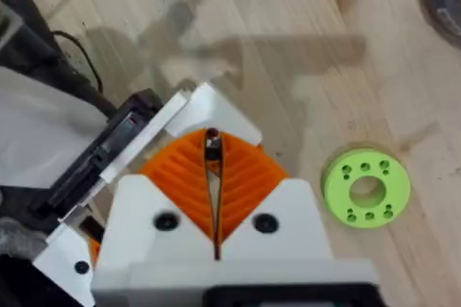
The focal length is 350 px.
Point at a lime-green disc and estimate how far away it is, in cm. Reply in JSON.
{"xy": [366, 210], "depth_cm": 37.8}
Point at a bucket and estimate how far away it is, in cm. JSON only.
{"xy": [453, 5], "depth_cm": 28.7}
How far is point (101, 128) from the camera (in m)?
0.215
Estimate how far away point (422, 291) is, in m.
0.417
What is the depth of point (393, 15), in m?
0.351
